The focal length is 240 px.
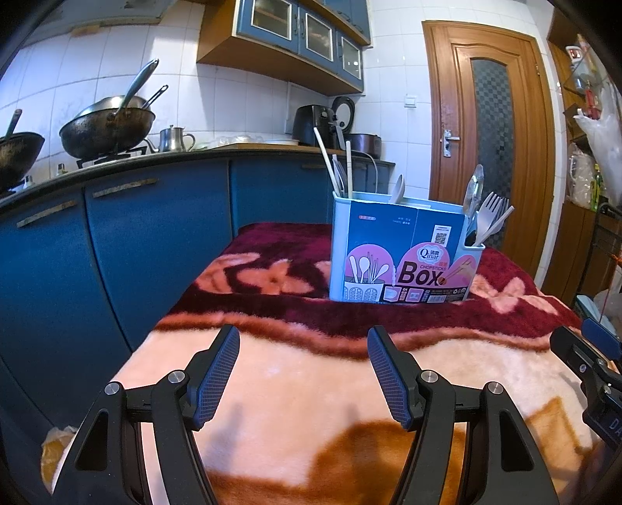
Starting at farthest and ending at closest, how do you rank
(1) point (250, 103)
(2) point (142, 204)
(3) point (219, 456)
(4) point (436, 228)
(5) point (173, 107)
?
(1) point (250, 103) > (5) point (173, 107) > (2) point (142, 204) > (4) point (436, 228) > (3) point (219, 456)

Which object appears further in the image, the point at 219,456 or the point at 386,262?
the point at 386,262

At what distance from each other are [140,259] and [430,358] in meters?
0.560

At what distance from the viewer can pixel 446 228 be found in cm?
20.9

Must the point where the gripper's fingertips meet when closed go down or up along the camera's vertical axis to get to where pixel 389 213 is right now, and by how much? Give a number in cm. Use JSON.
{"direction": "up", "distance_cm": 8.4}

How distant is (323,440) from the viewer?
0.117 m

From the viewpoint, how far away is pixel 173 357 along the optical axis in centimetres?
17.4

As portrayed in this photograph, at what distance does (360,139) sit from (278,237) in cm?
115.3

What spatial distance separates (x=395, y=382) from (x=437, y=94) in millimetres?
1681

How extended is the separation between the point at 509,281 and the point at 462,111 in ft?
4.383

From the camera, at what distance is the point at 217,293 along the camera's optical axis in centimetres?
27.5

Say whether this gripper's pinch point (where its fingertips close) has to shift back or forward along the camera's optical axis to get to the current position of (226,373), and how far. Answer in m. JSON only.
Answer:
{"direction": "back", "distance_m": 0.036}

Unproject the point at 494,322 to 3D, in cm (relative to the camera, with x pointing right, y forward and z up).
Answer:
(21.4, 20.5, -6.4)

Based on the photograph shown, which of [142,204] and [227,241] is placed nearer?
[142,204]

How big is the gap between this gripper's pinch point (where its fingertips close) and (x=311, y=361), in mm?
64

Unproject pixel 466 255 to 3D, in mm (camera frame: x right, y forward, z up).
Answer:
(182, 227, 12)

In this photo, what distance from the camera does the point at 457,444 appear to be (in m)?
0.096

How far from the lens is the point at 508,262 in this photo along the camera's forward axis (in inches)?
13.99

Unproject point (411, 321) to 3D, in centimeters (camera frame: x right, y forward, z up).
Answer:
(10.7, 22.1, -5.6)

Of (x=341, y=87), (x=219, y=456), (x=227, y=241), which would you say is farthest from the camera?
(x=341, y=87)

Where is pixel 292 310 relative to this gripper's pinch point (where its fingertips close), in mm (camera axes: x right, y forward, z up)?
(-13, 110, -11)

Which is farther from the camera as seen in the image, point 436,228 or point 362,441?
point 436,228

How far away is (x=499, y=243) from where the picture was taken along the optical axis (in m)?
1.150

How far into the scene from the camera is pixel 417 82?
110.5 centimetres

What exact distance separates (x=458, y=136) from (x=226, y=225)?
4.627ft

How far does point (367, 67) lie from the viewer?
124.3cm

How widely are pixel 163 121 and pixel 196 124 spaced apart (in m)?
0.168
